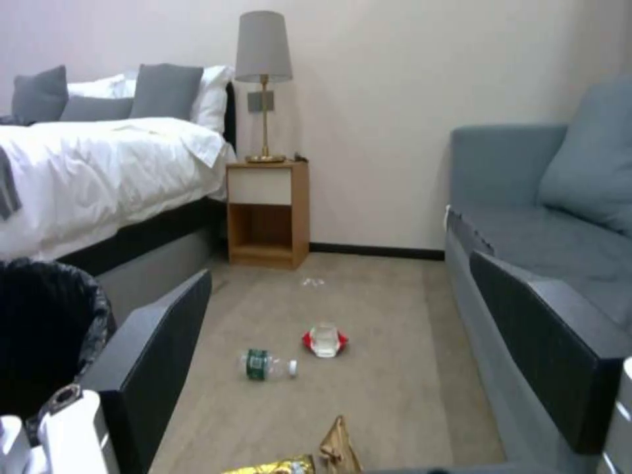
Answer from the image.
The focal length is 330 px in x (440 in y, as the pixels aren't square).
> I'm wondering how far the spot at 138,126 is from the grey shade near 263,49. A rough figure will do. Tell me briefly.
2ft
> Estimate depth: the grey shade near 263,49. A rough figure will do. Tell me briefly.
It's about 5ft away.
> Please tell me the depth of the spot at 500,355 as seen from the camera. A rough figure will do. Tell me briefly.
The camera is 2ft from the spot at 500,355.
